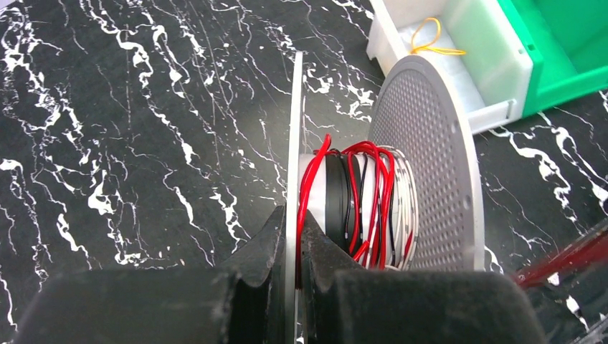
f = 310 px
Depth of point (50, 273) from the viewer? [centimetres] 36.8 cm
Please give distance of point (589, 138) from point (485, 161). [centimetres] 12.6 cm
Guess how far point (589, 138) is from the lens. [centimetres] 36.3 cm
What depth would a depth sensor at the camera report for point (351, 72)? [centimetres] 39.9 cm
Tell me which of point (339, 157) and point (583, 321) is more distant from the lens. point (583, 321)
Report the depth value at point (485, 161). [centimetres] 36.5 cm
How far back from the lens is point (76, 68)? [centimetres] 42.5 cm
